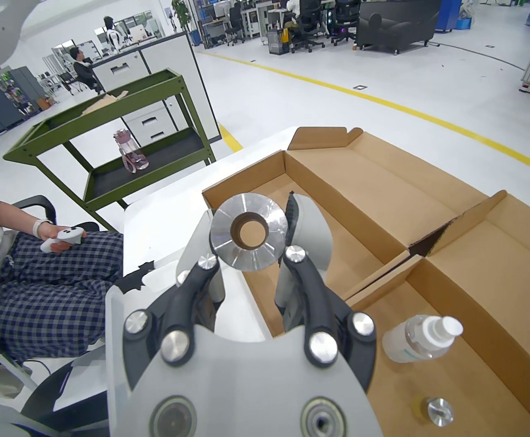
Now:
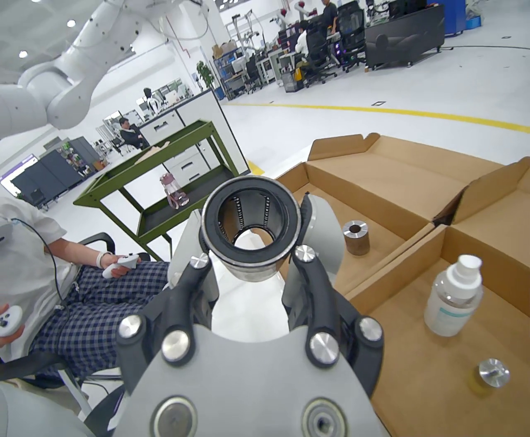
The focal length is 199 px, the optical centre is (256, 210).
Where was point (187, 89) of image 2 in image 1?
[158, 26]
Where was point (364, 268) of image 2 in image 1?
[332, 280]
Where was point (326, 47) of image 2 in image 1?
[318, 12]
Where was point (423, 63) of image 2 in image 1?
[409, 54]
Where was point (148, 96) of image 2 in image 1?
[109, 26]
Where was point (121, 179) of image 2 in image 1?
[64, 133]
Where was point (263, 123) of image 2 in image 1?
[240, 84]
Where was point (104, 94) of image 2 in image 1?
[56, 17]
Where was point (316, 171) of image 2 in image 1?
[295, 164]
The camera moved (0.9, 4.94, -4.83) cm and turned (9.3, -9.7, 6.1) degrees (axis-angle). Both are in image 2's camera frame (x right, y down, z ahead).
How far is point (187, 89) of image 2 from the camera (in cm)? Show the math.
In image 1: (158, 26)
Lens distortion: too large to triangulate
Depth ≈ 589.2 cm
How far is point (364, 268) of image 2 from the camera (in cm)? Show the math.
In image 1: (332, 280)
Lens distortion: small
Corrected for the turn = (332, 280) rotated by (-9.3, 9.7, -6.1) degrees = (392, 315)
Shift in y = 315 − 268 = 47 px
Pixels from centre = 315 − 210 = 105 px
Depth = (focal length × move down − pixels from centre × move ahead) ÷ shift = (199 × 4.94 − 105 × (-4.83)) ÷ 47 = (983.06 − (-507.15)) ÷ 47 = 1490.21 ÷ 47 = 31.7 cm
